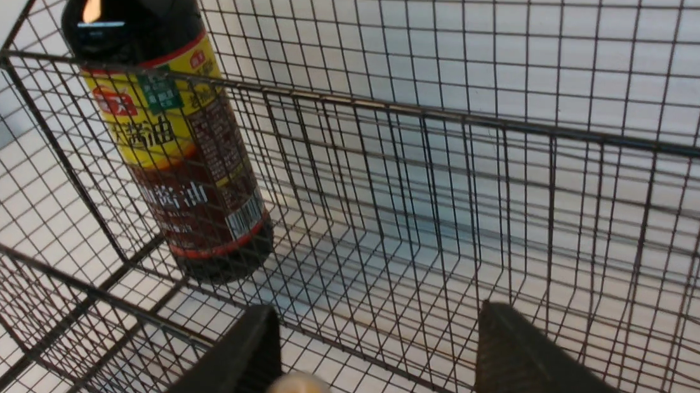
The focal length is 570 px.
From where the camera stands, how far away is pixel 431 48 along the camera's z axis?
12.96 inches

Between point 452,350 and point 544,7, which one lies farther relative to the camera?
point 452,350

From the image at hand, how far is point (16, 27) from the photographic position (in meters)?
0.30

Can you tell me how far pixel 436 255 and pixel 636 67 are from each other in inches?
6.99

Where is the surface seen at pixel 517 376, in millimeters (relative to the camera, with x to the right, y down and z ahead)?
(27, 29, 92)

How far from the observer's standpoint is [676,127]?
296 millimetres

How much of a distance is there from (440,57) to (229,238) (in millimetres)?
160

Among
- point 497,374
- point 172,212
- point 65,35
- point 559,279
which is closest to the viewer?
point 497,374

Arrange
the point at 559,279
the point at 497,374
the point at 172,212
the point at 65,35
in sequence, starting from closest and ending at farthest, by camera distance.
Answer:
the point at 497,374 → the point at 65,35 → the point at 172,212 → the point at 559,279

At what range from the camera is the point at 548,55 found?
0.30 m

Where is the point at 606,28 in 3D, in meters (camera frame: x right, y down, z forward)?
(0.125, -0.082, 0.280)

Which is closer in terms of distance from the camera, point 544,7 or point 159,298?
point 544,7

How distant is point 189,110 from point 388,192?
0.19 meters

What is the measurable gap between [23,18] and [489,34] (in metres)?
0.24

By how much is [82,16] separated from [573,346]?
0.30m

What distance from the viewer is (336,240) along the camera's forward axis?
0.43 m

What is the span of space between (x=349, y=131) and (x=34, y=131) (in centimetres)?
46.6

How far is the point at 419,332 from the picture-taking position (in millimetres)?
356

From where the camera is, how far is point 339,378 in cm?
34.0

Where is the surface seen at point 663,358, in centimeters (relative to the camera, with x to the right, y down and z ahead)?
(17.2, 8.9, 31.4)

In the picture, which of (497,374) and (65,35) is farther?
(65,35)

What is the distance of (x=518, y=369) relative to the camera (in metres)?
0.09

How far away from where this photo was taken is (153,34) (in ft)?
0.85
